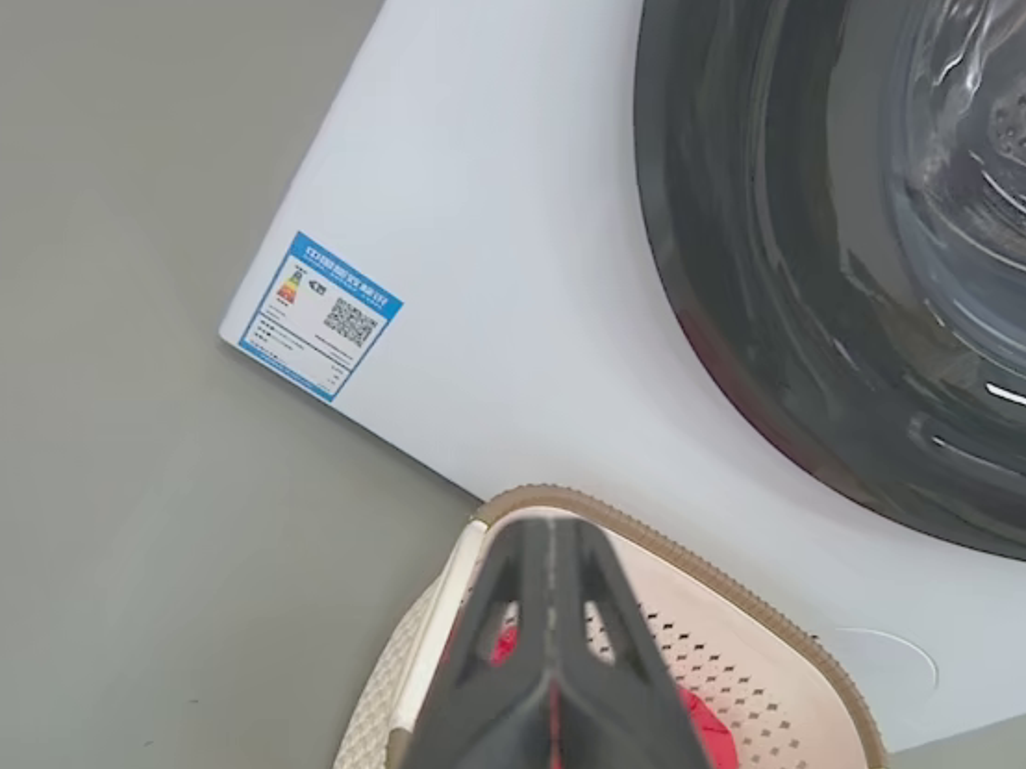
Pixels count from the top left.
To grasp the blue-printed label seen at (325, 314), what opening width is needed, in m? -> Probably around 0.067 metres.
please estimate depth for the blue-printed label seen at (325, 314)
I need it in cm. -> I'd estimate 53.0 centimetres.
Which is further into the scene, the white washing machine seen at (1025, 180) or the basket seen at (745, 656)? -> The basket is farther.
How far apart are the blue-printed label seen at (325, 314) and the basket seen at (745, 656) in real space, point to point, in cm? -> It's about 31.8 centimetres.
